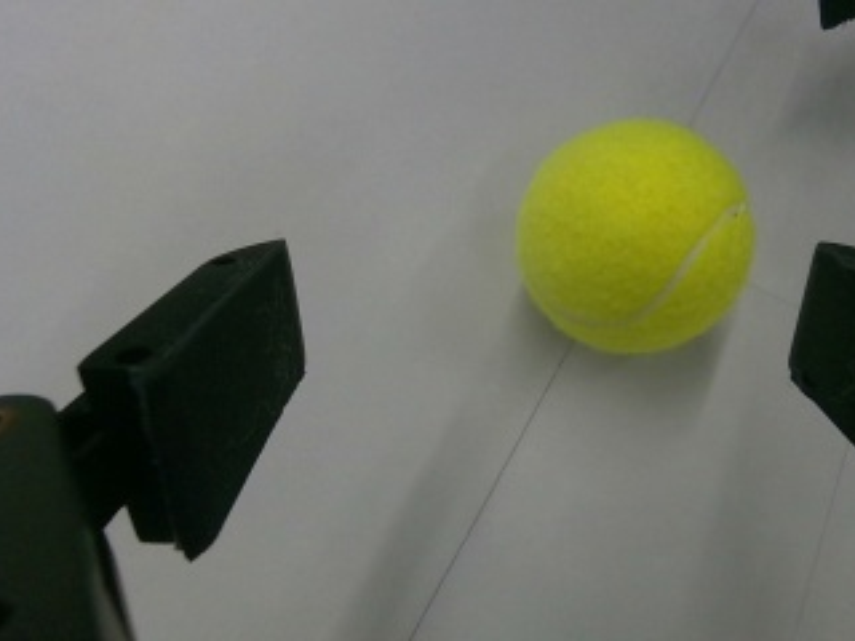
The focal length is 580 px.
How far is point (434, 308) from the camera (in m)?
0.19
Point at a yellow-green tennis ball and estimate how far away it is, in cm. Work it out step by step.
Pixel: (634, 215)
Endpoints: (517, 236), (752, 236)
Apparent span = 752 - 517 = 235 px
True span: about 6.2 cm
Depth = focal length * true span / apparent span = 580 * 6.2 / 235 = 15.3 cm
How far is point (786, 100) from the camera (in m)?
0.25
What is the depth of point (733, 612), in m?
0.16
